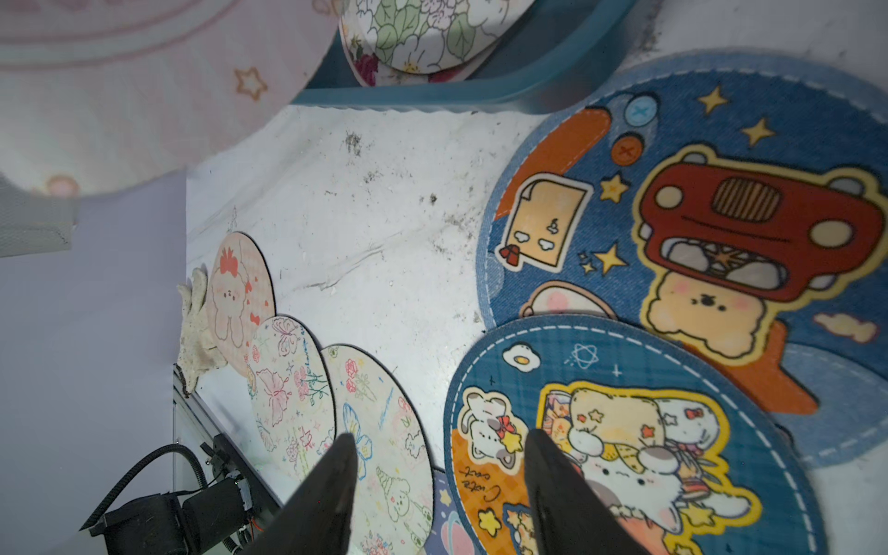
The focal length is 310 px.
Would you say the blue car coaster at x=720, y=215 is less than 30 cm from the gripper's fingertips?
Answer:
Yep
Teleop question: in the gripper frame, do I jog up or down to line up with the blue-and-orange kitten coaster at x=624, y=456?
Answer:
Down
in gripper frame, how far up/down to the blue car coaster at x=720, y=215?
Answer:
4.8 cm up
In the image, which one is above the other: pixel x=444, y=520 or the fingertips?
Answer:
The fingertips
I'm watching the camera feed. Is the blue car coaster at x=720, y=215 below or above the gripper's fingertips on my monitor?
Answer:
Above
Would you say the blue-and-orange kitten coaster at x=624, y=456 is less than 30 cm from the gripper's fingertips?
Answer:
Yep
